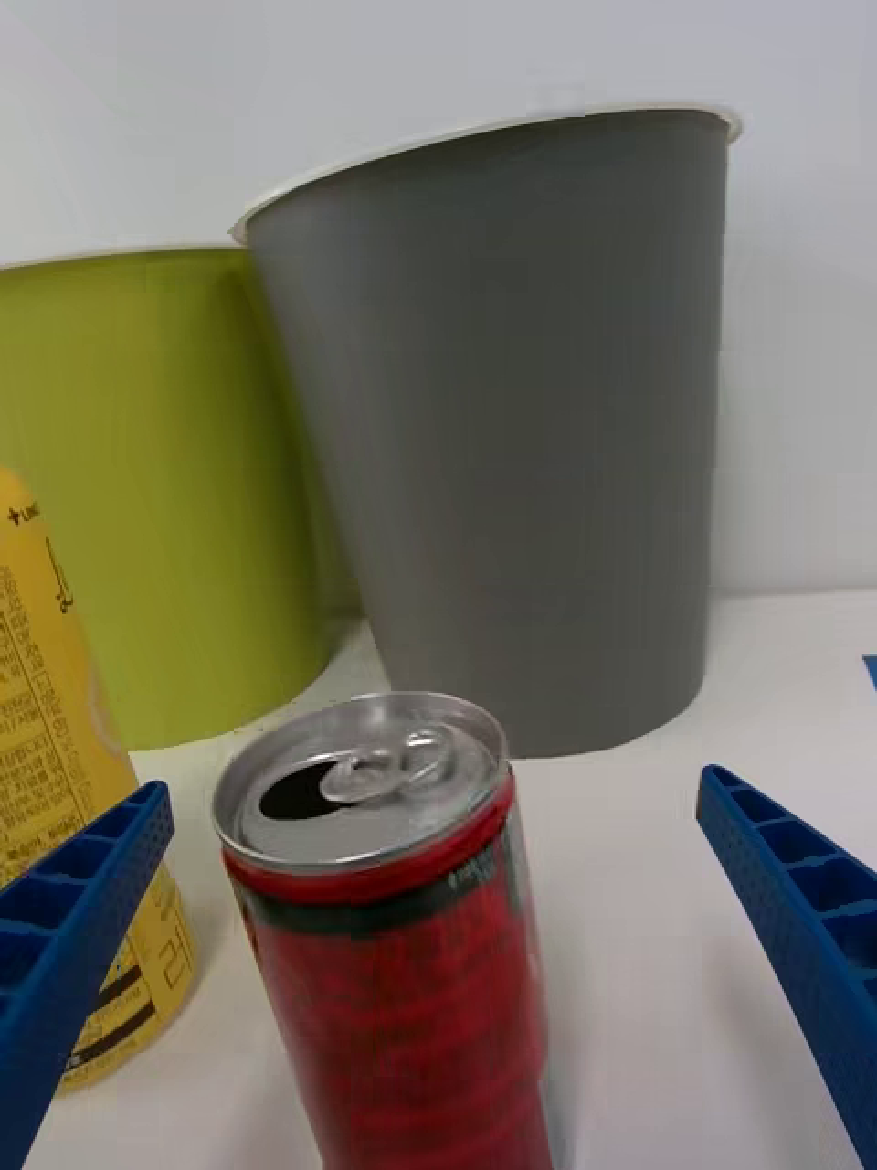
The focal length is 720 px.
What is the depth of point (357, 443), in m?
0.271
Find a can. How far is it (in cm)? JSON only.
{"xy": [388, 924], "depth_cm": 10.7}
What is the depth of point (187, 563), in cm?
33.8
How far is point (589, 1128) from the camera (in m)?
0.160
